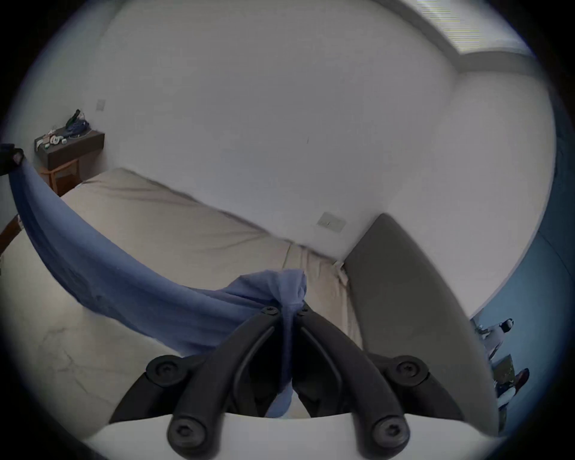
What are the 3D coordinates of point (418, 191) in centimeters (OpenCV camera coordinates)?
(77.5, -23.0, 80.1)

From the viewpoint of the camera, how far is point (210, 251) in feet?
2.55

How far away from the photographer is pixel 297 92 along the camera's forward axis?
693 millimetres

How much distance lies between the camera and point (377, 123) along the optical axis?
0.75m

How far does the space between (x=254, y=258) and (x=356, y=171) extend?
0.76 meters

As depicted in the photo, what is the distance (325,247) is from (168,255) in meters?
0.99

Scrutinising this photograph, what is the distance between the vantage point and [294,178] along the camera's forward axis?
0.95 metres

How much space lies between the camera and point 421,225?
2.357 ft

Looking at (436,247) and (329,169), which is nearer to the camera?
(436,247)

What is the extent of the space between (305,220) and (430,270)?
0.77 meters

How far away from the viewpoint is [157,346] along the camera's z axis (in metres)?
0.34

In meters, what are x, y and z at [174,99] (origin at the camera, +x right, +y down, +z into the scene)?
(-0.680, -0.787, 0.671)

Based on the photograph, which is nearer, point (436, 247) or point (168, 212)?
point (436, 247)

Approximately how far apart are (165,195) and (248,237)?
0.62 m

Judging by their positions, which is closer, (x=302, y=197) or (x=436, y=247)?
(x=436, y=247)

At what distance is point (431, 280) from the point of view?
19.94 inches

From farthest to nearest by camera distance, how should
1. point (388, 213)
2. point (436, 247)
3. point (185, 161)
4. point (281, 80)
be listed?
point (388, 213) → point (185, 161) → point (281, 80) → point (436, 247)

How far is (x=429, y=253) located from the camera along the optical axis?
61.0 centimetres

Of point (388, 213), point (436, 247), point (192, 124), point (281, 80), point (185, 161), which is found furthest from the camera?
point (388, 213)

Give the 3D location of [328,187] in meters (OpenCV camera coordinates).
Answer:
(0.245, -0.256, 0.973)

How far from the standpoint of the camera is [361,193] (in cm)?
98.2

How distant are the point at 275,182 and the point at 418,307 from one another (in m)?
0.96

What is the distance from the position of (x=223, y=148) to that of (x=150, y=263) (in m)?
0.71
